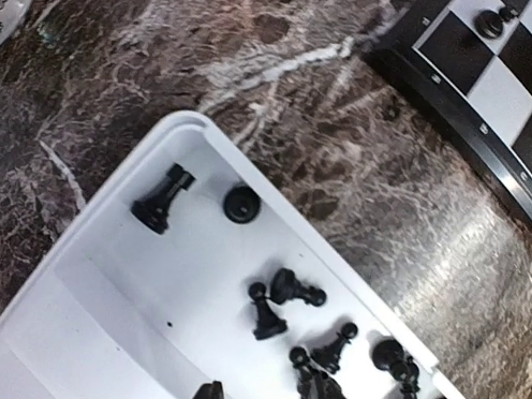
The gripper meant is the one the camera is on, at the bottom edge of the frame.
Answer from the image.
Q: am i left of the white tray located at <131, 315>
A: No.
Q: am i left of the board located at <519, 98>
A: Yes.
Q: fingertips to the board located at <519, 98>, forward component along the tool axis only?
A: 89 mm more.
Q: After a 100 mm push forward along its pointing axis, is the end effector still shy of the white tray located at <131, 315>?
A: No.
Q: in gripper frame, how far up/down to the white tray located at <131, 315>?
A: Move the gripper 26 mm down.
